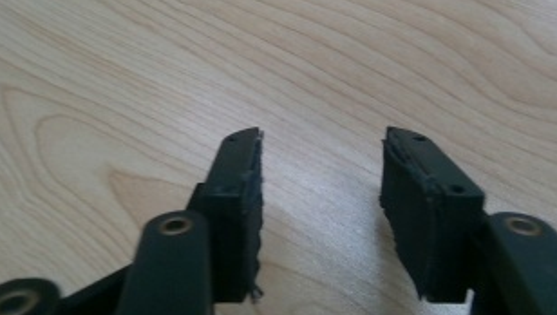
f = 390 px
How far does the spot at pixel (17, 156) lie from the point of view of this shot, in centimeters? Depth: 14.8 centimeters.
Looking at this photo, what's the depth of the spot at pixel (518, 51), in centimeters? About 13.7 centimeters from the camera.
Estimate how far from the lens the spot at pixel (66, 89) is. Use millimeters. Estimated at 160 millimeters.
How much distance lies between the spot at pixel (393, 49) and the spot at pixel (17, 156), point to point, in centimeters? I'd say 14.6 centimeters.
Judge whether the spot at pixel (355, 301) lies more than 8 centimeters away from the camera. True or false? true
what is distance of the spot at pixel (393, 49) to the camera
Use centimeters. 14.5 centimeters, roughly.
